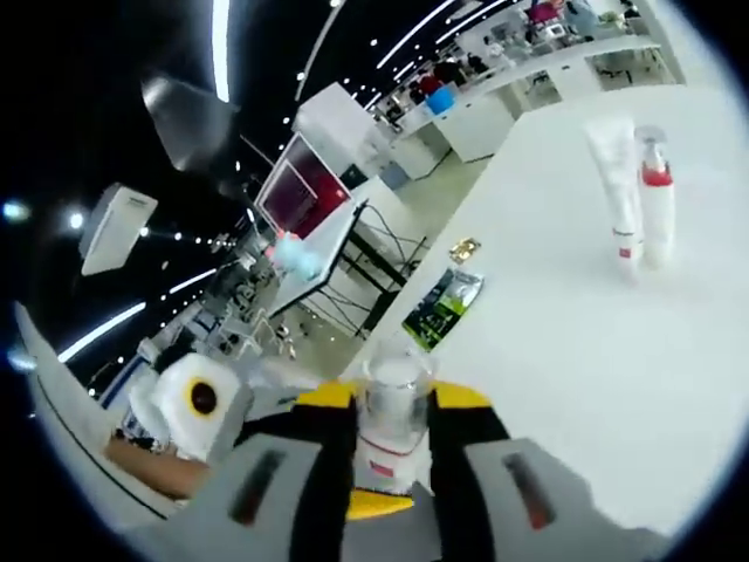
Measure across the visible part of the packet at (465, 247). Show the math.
Actual size ≈ 6.5 cm
Opposite edges: (452, 261), (474, 239)
Size in the image = sqrt((474 - 452)^2 + (261 - 239)^2) = 31 px
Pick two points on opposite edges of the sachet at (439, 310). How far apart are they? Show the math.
Actual size ≈ 15.1 cm
Opposite edges: (415, 339), (471, 274)
Size in the image = sqrt((471 - 415)^2 + (339 - 274)^2) = 86 px
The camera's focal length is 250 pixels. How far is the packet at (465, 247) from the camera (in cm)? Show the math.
Distance from the camera = focal length * actual size / size in the image = 250 * 6.5 / 31 = 52.4 cm
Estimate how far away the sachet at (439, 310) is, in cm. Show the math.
Distance from the camera = focal length * actual size / size in the image = 250 * 15.1 / 86 = 43.9 cm
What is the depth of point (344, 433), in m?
0.065
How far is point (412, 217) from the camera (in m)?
2.192
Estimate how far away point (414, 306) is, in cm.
48.3
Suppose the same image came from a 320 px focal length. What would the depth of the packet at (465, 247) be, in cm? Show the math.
Distance from the camera = focal length * actual size / size in the image = 320 * 6.5 / 31 = 67.1 cm
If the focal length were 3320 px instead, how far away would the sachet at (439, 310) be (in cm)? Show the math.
Distance from the camera = focal length * actual size / size in the image = 3320 * 15.1 / 86 = 582.9 cm
